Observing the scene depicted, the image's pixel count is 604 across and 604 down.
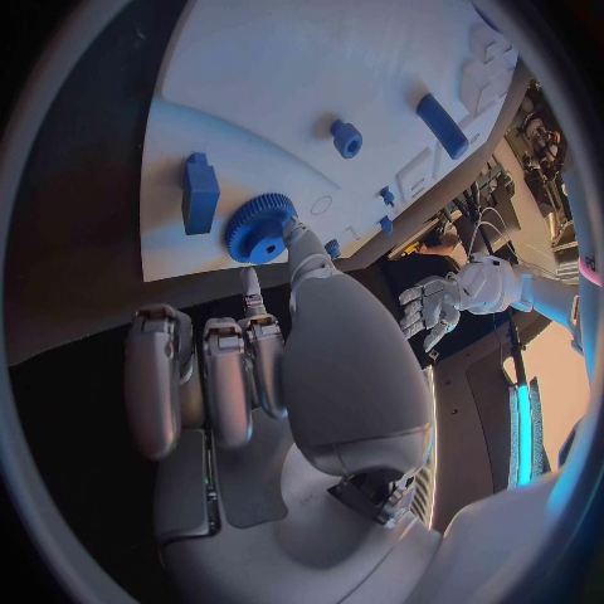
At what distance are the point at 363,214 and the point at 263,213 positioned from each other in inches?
6.61

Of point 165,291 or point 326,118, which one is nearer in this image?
point 326,118

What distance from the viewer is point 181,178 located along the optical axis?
66mm

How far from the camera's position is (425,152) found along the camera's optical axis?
133mm

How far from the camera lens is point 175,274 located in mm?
127

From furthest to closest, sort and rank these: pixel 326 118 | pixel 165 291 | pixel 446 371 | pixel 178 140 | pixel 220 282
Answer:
pixel 446 371, pixel 220 282, pixel 165 291, pixel 326 118, pixel 178 140

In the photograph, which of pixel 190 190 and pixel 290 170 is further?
pixel 290 170

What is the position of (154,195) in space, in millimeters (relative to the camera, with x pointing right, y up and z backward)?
(-74, 44, -62)

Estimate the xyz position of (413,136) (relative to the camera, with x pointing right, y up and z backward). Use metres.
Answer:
(0.108, 0.124, -0.108)

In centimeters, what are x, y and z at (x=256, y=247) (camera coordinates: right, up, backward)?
(-3.0, 3.2, -11.8)

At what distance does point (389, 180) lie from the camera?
0.543 ft

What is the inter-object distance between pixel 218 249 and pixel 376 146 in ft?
0.49

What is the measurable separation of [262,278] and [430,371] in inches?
120.40

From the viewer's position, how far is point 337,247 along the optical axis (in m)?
0.25

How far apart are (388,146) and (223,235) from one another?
0.15 m

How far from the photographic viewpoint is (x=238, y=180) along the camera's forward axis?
0.09 meters

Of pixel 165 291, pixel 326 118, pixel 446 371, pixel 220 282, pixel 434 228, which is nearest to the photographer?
pixel 326 118

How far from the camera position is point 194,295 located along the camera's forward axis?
0.18 metres

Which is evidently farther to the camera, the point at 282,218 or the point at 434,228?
the point at 434,228

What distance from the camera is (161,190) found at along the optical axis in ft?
0.21

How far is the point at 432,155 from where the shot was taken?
13.3 centimetres

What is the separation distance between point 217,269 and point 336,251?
6.61 inches

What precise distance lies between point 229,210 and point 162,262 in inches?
2.48
